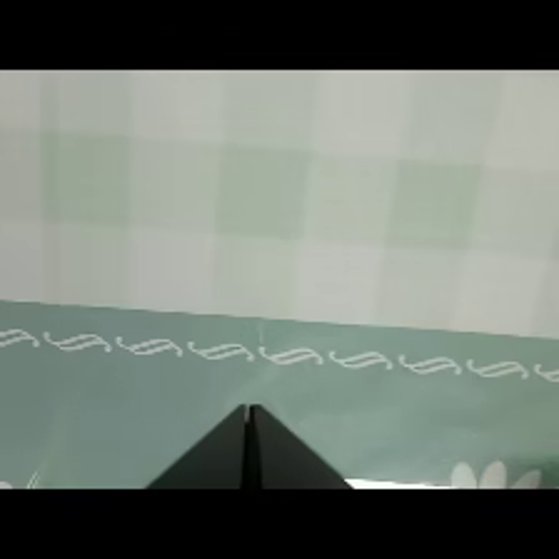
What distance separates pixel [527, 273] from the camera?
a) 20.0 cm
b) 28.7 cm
b) 28.7 cm

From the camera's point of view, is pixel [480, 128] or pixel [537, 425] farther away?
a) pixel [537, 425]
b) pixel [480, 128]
a) pixel [537, 425]

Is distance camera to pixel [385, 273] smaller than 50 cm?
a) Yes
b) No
a) Yes

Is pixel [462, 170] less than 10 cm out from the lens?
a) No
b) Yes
a) No

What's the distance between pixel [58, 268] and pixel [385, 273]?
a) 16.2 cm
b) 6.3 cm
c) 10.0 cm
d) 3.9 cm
a) 16.2 cm

